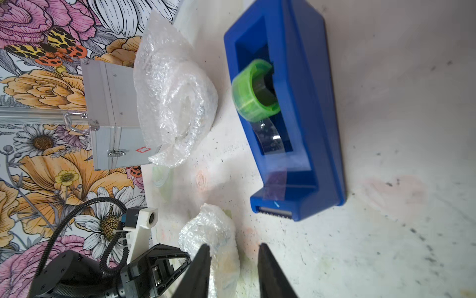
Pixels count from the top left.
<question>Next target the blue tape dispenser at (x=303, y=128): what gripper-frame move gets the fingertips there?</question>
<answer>right: 4.5cm / up: 5.2cm / forward: 4.4cm</answer>
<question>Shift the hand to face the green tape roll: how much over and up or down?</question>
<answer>right: 1.3cm / up: 7.3cm</answer>
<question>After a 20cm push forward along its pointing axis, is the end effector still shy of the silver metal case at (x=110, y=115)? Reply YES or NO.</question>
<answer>YES</answer>
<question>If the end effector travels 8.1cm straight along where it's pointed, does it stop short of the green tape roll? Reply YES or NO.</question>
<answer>NO</answer>
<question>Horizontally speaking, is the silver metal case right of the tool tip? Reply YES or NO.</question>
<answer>NO</answer>
